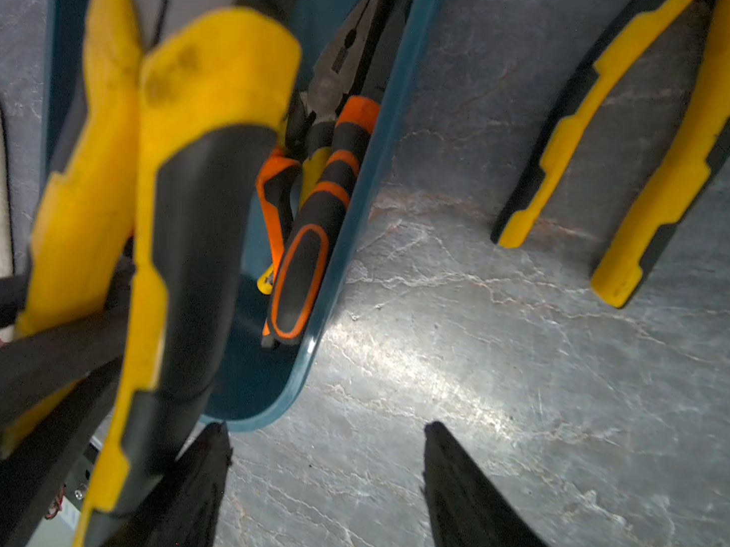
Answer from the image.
Forward gap along the tool axis between gripper tips and the dark teal storage box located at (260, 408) (cm)? Answer: 3.7
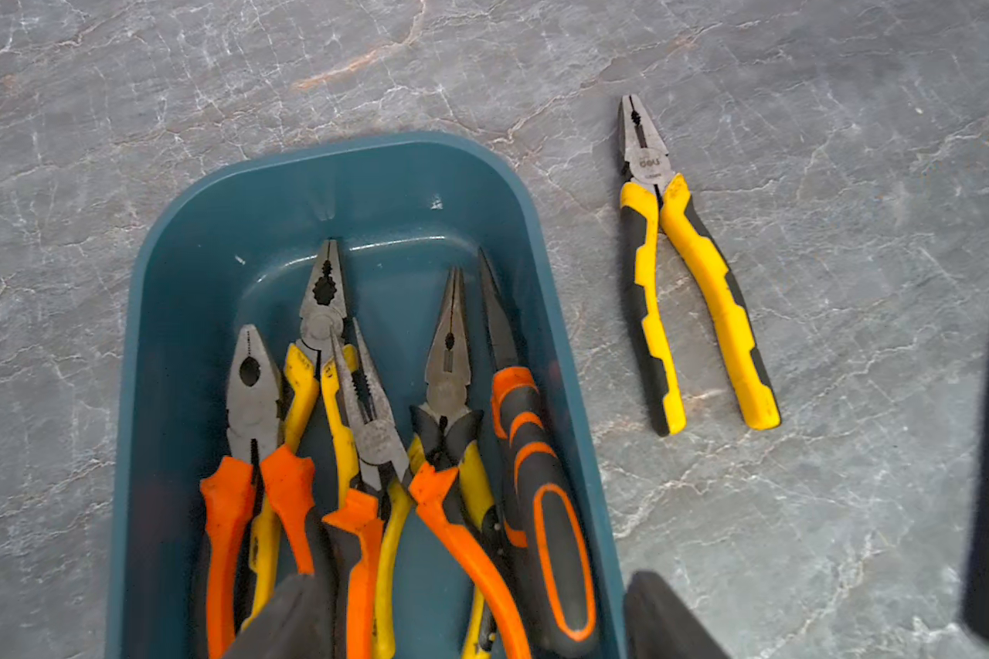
Forward gap along the tool axis between gripper tips and the dark teal storage box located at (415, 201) (cm)? Answer: 18.8
